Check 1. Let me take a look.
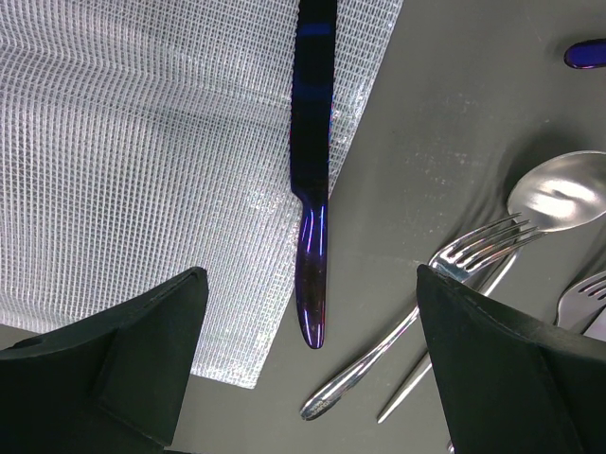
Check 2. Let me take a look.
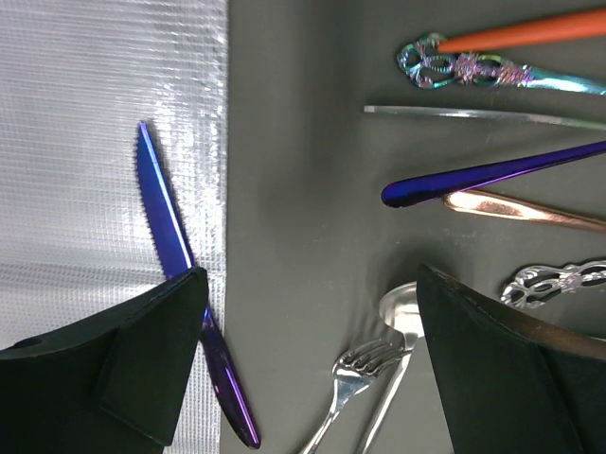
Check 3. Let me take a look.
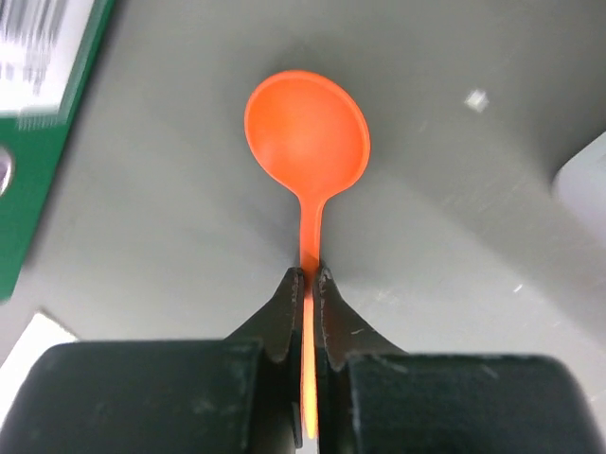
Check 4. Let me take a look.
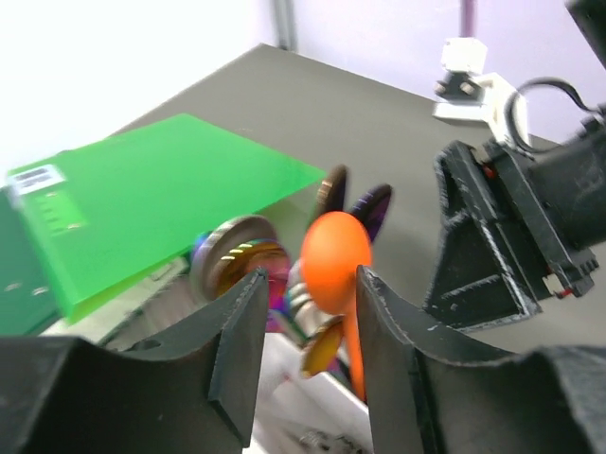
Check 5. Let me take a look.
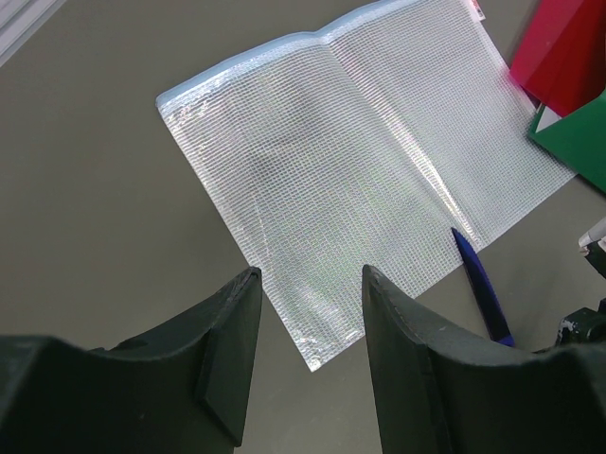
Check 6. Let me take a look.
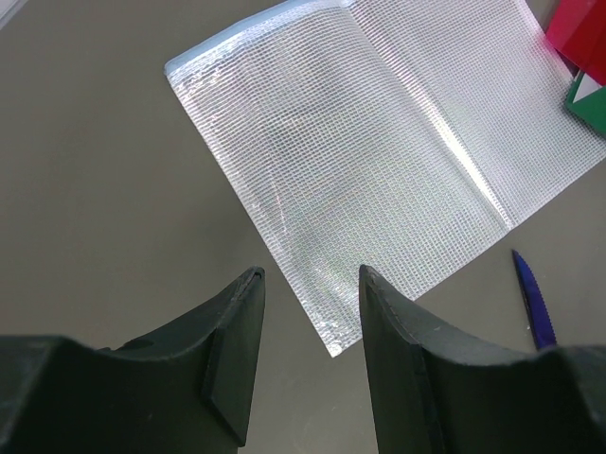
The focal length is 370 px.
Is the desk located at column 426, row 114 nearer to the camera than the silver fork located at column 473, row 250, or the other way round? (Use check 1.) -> the desk
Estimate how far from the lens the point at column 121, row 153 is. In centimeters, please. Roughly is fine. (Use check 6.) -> about 25cm
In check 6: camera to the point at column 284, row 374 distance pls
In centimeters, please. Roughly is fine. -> about 26cm
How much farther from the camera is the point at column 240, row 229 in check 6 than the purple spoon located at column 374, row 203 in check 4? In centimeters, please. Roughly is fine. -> 9cm
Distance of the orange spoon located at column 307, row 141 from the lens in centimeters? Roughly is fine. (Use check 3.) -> about 12cm
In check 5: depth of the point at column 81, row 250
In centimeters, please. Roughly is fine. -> about 26cm
